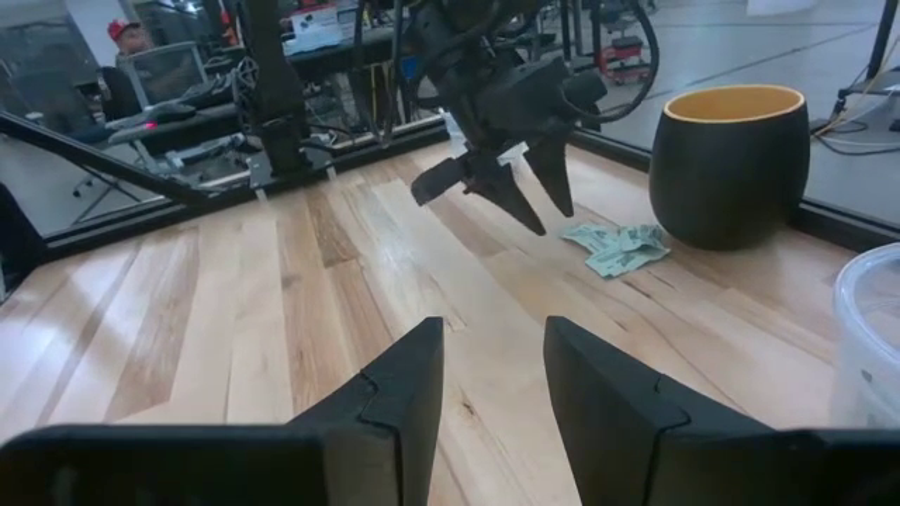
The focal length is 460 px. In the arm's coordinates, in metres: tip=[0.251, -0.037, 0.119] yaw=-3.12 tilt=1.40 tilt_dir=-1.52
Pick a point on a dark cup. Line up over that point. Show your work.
Dark cup: pixel (729, 167)
Where the gripper would land: below the picture
Error right in the picture ≈ 0.168 m
Error up in the picture ≈ 0.207 m
Picture right, in the arm's axes = (cos(yaw), sin(yaw)) = (cos(-3.12), sin(-3.12)) = (-1.000, -0.022)
Picture up, in the arm's axes = (-sin(yaw), cos(yaw)) = (0.022, -1.000)
Move = error right · picture right + error up · picture up = 0.168 · (-1.000, -0.022) + 0.207 · (0.022, -1.000) = (-0.163, -0.211) m
Goal = tip + move = (0.251, -0.037) + (-0.163, -0.211) = (0.088, -0.248) m
Length of the move = √((-0.163)² + (-0.211)²) = 0.267 m
Already lined up (within 0.02 m)? 0.267 ≥ 0.02, so no
